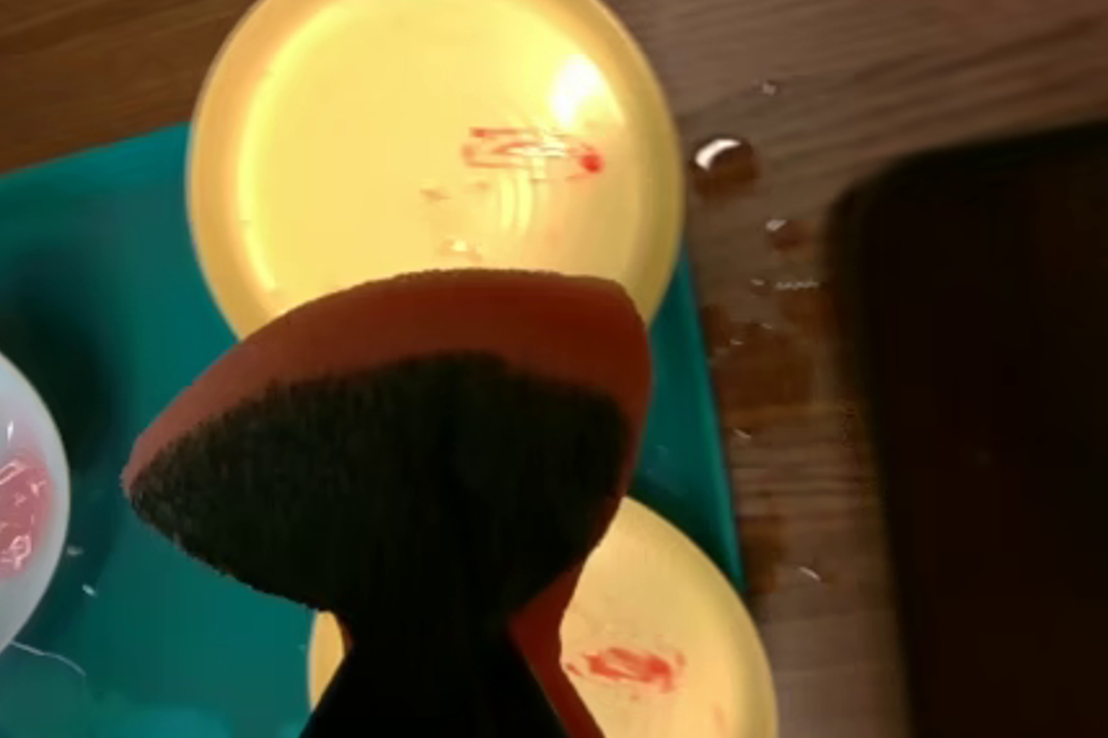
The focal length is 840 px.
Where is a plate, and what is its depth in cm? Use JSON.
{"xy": [436, 130], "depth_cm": 32.1}
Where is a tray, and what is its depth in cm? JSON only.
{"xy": [138, 705], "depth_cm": 41.9}
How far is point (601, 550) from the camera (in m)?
0.337
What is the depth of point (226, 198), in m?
0.335
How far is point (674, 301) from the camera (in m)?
0.316
